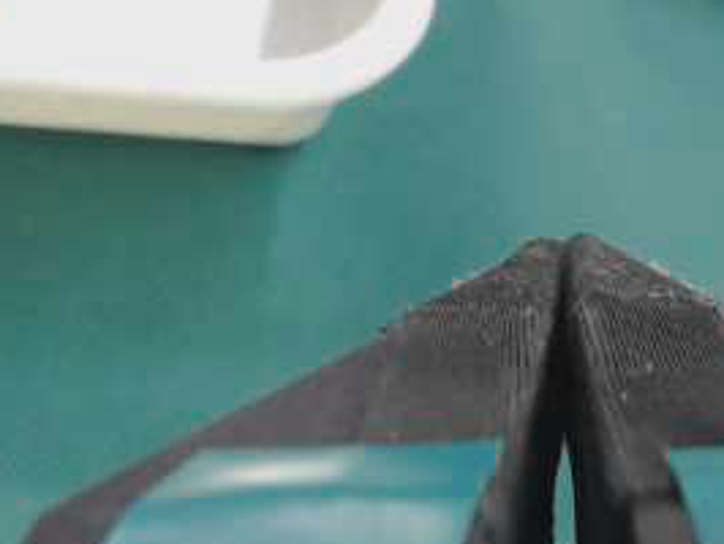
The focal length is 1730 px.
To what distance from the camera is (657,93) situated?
1.123 ft

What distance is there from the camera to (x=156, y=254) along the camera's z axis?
1.039 ft

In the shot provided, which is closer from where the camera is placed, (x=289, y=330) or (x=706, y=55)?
(x=289, y=330)

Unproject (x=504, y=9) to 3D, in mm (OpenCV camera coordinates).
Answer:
(30, -55, 358)

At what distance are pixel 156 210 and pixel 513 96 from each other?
74mm

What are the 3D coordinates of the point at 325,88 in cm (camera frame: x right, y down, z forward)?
(-0.6, -3.2, 29.8)

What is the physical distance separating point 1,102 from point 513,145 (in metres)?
0.095

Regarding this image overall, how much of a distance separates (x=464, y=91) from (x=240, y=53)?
45 mm

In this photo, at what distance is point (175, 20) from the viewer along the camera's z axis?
35.3 cm

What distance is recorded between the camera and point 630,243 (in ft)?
1.040

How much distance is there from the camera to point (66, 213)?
322 millimetres

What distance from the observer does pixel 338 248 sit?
0.317 m

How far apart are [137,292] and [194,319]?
1.2 cm

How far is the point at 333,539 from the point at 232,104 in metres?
0.223

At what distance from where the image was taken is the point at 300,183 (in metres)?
0.327

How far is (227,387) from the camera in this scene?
0.299 metres

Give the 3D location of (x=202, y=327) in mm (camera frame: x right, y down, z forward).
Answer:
(-28, 10, 306)

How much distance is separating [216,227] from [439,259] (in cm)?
4.1

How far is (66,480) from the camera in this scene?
287 millimetres
